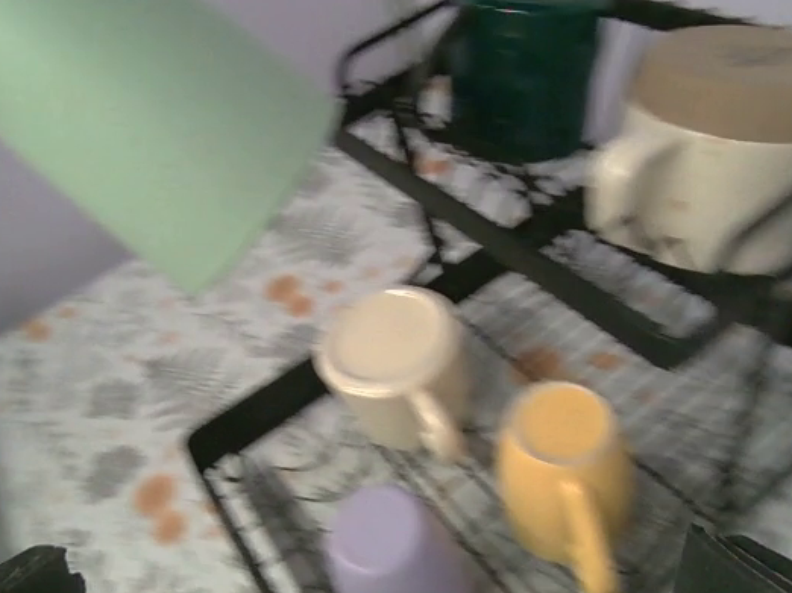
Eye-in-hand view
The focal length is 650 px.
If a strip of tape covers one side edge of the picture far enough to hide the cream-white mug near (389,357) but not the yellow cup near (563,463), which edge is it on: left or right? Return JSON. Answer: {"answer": "left"}
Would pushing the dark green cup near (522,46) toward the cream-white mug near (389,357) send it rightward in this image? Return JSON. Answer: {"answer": "no"}
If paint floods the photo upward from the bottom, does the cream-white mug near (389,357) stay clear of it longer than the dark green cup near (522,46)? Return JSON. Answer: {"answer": "no"}
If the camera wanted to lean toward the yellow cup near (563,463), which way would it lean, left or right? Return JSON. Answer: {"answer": "right"}
